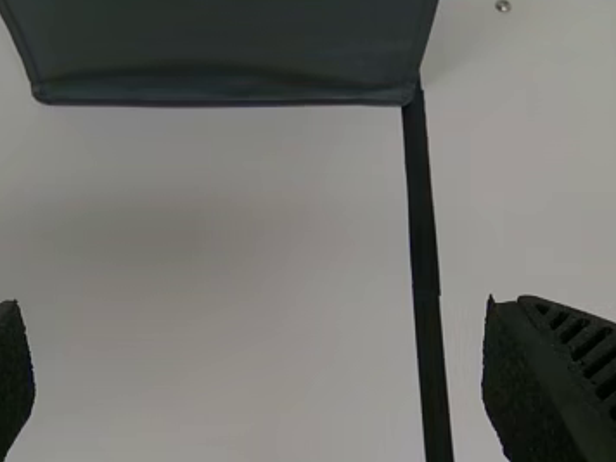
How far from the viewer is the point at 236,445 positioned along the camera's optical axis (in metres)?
0.41

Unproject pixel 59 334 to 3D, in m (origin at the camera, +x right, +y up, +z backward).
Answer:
(-0.164, -0.069, -0.443)

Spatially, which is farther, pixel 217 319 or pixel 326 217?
pixel 326 217

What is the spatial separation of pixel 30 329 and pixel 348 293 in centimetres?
21.4

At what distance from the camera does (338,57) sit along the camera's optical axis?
19.63 inches

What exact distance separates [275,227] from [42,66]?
21.1cm

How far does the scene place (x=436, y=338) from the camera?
454 millimetres

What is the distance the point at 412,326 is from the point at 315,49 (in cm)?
20.5

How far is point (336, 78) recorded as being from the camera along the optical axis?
1.710 ft

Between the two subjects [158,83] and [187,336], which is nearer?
[187,336]

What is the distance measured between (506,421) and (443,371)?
351 millimetres

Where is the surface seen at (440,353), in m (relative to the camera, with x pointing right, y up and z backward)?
(0.088, -0.082, -0.449)

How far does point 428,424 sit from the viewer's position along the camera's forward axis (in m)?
0.43

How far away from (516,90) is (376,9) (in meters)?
0.16

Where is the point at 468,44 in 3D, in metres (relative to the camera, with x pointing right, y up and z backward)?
(0.134, 0.156, -0.580)

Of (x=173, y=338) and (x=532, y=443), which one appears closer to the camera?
(x=532, y=443)

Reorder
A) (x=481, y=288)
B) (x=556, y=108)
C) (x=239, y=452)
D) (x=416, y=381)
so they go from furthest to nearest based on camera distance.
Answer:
(x=556, y=108) → (x=481, y=288) → (x=416, y=381) → (x=239, y=452)

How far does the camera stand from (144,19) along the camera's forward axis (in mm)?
457

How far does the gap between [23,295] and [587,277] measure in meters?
0.39

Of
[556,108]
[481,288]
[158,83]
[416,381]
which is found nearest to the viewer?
[416,381]

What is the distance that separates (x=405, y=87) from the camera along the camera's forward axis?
1.753 ft

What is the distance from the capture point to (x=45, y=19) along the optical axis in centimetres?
46.3

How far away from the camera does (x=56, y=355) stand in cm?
43.6
